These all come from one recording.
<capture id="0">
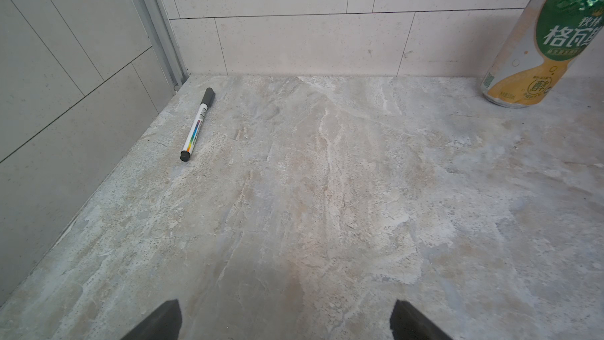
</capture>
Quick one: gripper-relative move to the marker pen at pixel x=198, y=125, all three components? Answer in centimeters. Left by 11.1 cm, up by 2.0 cm, forward by 23.4 cm.
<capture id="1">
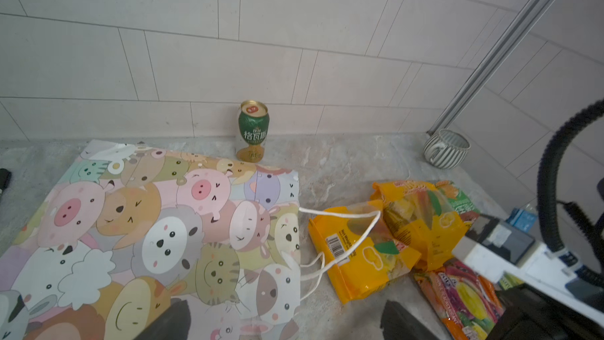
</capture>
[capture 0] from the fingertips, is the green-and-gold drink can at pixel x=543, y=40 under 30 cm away Nope.
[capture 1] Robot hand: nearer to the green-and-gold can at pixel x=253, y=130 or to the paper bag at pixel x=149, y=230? The paper bag.
